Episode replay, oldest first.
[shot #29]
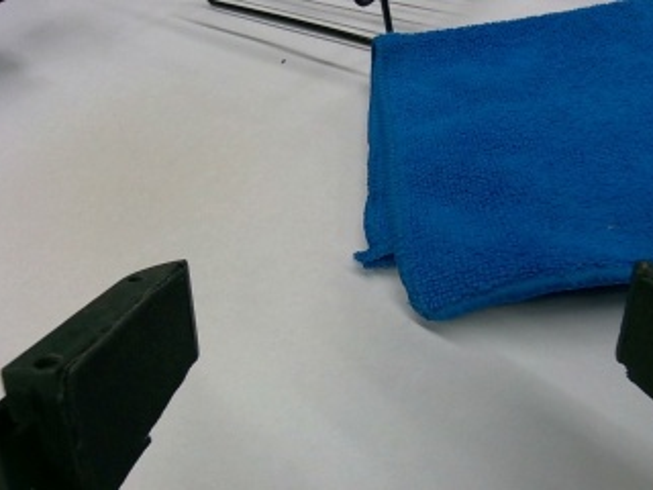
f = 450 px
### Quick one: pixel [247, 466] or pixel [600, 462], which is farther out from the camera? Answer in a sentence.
Pixel [247, 466] is further.

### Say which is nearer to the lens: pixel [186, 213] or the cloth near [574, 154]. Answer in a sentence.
The nearer one is the cloth near [574, 154].

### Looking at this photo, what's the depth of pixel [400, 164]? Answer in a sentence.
It's roughly 7.1 inches from the lens.

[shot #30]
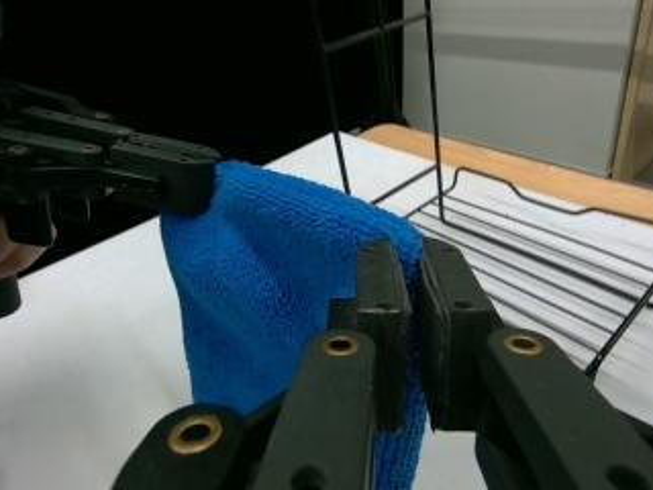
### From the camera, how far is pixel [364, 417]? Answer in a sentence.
The camera is 2.1 inches from pixel [364, 417].

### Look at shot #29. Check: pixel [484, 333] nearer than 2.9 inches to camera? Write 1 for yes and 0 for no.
0

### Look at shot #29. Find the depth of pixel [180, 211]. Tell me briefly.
Roughly 8.7 inches from the viewpoint.

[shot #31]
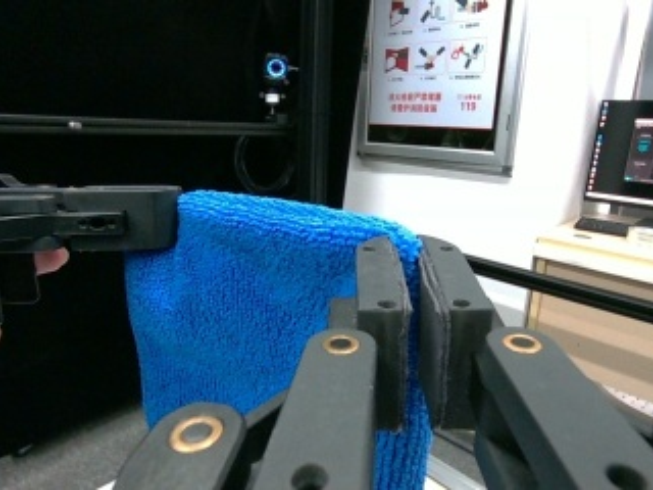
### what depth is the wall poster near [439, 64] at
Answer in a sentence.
It's roughly 56.5 inches from the lens.

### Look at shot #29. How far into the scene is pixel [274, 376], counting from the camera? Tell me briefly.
About 6.0 inches from the camera.

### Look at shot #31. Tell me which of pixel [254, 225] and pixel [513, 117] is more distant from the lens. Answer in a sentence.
Pixel [513, 117] is the more distant one.

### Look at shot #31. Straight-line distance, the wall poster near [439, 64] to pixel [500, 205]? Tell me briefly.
20.0 inches or so.

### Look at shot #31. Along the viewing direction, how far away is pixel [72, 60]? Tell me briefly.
Estimated at 44.5 inches.

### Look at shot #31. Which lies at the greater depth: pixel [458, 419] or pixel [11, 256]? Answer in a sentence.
Pixel [11, 256], it's more distant.

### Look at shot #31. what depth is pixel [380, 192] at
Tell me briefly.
Roughly 67.8 inches from the viewpoint.

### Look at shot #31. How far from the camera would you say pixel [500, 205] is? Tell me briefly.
Close to 54.1 inches.

